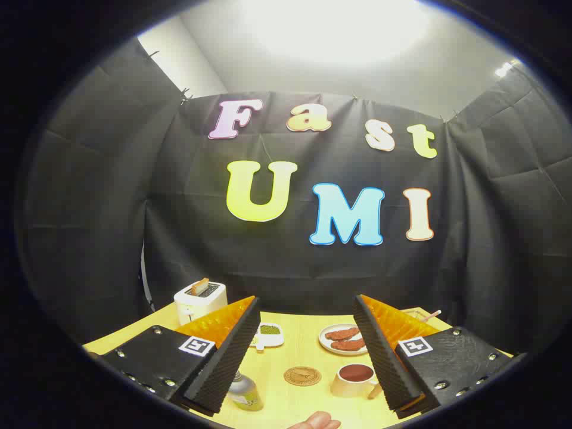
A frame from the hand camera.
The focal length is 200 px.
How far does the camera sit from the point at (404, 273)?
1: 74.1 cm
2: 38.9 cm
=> 1
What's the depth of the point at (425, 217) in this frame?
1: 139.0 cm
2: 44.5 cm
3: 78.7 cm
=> 3
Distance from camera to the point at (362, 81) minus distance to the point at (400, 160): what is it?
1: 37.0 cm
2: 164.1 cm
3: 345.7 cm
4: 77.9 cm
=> 1
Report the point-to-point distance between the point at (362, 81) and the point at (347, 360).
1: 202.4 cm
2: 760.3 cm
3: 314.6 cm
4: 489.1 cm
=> 1
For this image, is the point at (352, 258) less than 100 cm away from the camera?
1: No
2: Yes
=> 2
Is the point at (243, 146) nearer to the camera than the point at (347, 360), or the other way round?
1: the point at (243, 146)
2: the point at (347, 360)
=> 2
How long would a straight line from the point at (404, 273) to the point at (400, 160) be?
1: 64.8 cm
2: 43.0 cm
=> 1
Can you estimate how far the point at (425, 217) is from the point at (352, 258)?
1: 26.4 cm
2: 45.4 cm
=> 2
